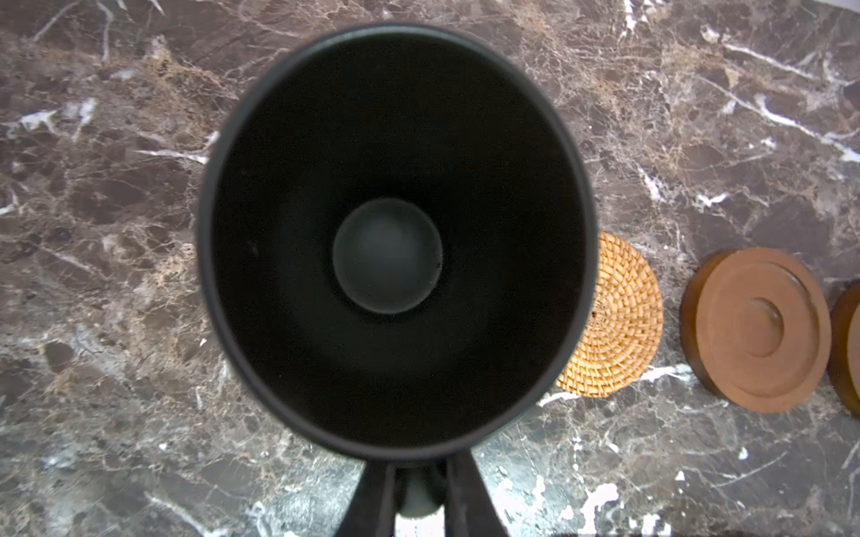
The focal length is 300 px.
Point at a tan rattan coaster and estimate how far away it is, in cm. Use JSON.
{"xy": [616, 349], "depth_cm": 20.9}
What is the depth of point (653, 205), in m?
0.223
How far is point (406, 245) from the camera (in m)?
0.155
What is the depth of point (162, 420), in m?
0.183
